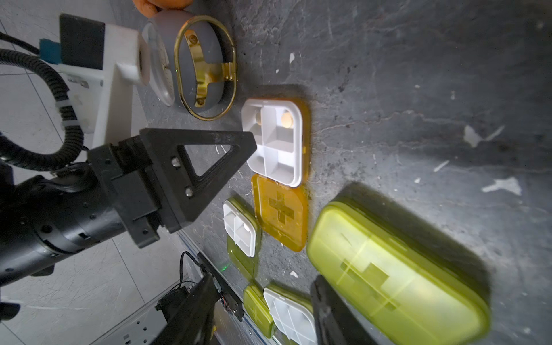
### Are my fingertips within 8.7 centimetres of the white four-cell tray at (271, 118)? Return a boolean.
false

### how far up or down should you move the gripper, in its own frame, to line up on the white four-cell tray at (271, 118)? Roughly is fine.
6 centimetres up

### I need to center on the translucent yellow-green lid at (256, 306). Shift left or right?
left

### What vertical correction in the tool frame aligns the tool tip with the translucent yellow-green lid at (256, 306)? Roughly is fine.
23 centimetres down

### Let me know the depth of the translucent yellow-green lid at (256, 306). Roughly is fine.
31 centimetres

